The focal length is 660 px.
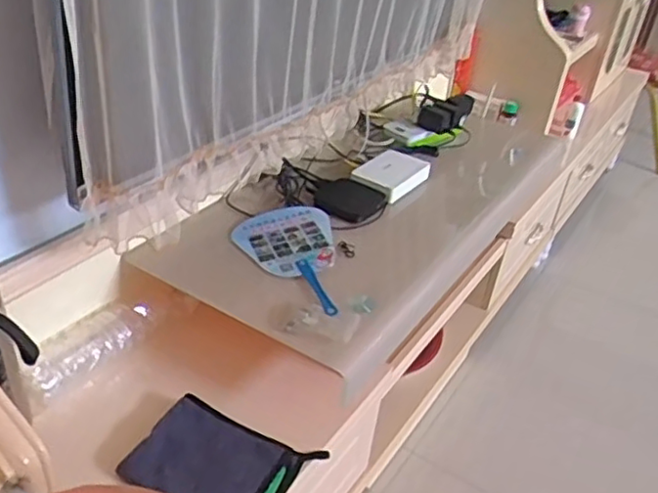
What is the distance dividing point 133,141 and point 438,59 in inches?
31.07

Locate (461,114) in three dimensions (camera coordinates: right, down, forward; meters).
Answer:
(0.257, -0.254, 1.294)

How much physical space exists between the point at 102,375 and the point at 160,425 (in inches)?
6.48

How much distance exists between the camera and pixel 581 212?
5.762ft

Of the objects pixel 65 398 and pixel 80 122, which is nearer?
pixel 80 122

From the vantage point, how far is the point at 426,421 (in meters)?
1.300

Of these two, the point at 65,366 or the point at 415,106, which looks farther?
the point at 415,106

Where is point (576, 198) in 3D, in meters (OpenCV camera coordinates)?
(0.622, -0.121, 1.694)

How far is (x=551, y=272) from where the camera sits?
5.647ft

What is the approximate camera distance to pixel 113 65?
661mm

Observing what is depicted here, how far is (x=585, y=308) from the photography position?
1841 millimetres

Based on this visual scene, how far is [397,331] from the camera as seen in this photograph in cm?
93.8

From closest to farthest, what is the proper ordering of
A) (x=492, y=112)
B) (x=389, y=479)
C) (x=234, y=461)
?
(x=234, y=461) < (x=389, y=479) < (x=492, y=112)

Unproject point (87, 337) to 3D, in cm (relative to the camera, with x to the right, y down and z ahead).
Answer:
(-33.4, 12.7, 88.8)

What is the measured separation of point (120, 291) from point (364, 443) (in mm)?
436

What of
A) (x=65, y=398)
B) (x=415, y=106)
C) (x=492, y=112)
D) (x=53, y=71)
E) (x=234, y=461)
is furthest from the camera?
(x=492, y=112)

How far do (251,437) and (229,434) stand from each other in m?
0.029

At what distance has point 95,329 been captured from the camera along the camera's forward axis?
0.901 metres

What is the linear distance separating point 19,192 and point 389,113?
772mm

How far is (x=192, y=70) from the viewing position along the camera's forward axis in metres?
0.772

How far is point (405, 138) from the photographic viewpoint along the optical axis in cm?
127.3

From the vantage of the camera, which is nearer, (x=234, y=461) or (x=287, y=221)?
(x=234, y=461)

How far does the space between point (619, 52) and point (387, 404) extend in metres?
1.056
